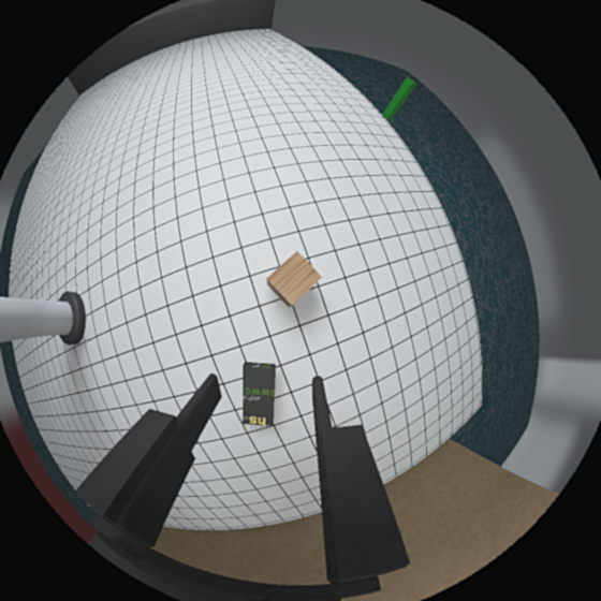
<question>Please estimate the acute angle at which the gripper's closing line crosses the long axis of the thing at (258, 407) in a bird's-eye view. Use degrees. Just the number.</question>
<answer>85</answer>
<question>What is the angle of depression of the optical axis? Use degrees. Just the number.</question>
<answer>80</answer>
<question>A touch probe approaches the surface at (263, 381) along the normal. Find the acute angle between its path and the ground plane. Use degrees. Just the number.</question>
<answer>90</answer>
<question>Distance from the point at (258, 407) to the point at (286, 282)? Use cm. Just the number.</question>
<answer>15</answer>
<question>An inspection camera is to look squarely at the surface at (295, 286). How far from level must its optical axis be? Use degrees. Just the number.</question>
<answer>90</answer>
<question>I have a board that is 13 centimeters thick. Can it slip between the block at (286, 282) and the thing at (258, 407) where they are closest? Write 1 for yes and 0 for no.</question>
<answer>0</answer>
